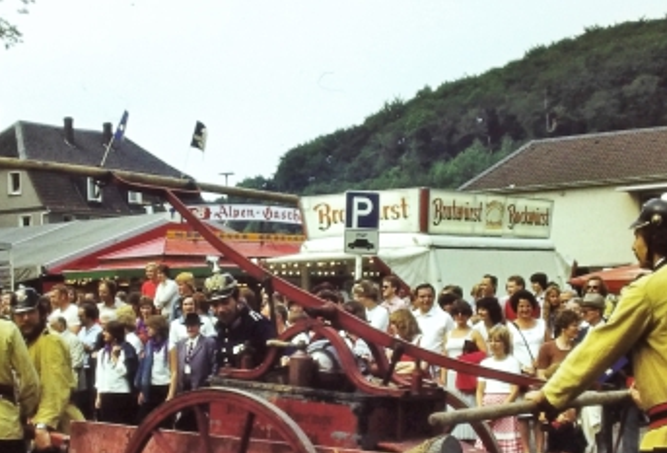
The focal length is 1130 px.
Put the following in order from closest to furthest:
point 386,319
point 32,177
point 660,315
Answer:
point 660,315 → point 386,319 → point 32,177

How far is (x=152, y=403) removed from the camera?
39.2 ft

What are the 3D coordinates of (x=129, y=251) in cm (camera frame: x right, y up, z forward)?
(-621, -78, 3452)

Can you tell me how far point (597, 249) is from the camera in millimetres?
46474

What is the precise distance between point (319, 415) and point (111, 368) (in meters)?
7.15

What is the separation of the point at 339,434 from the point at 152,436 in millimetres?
943

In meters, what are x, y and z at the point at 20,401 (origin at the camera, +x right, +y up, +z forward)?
(-1.86, -1.04, 6.72)

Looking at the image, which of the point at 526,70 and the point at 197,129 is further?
the point at 526,70

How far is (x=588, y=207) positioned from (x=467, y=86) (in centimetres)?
2555

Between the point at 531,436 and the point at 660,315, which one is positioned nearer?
the point at 660,315

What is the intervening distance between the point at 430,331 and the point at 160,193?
587 cm

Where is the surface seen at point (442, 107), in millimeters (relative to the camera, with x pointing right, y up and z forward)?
(6484, 7041, 67509)

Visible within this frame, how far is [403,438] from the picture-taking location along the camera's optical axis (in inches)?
208

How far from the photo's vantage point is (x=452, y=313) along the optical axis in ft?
39.0

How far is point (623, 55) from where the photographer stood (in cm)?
6737

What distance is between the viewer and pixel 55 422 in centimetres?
671

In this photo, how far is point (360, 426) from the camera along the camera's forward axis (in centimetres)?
513

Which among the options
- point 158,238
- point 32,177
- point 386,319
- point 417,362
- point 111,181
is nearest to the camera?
point 417,362

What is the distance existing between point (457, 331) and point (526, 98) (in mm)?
59768

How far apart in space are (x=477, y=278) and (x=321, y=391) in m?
15.2

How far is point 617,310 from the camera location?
14.3 feet

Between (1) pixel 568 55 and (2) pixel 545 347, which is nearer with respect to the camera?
(2) pixel 545 347

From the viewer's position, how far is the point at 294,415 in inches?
210
